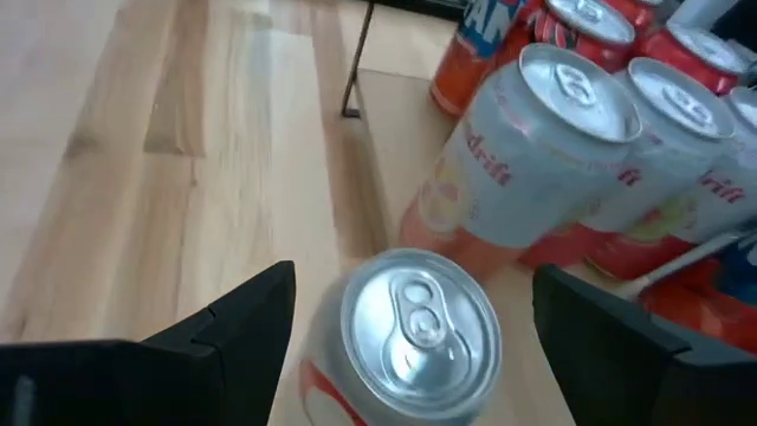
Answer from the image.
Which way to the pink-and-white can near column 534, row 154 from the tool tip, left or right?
right
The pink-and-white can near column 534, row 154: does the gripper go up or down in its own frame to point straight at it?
up
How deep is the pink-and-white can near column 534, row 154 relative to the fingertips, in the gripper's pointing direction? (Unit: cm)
4.5
